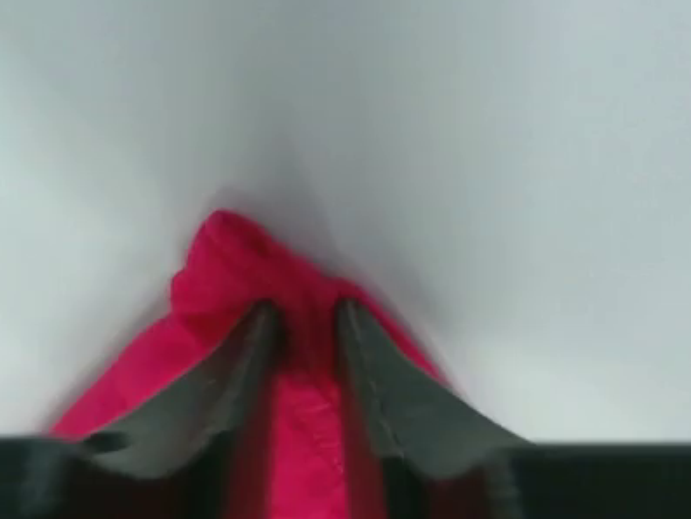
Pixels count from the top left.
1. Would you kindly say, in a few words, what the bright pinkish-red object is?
A piece of fabric
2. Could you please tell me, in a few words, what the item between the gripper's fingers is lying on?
A white surface
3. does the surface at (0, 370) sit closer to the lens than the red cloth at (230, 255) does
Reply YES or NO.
NO.
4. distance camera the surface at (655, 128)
117 mm.
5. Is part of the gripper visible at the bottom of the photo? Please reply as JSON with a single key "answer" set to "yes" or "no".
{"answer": "yes"}
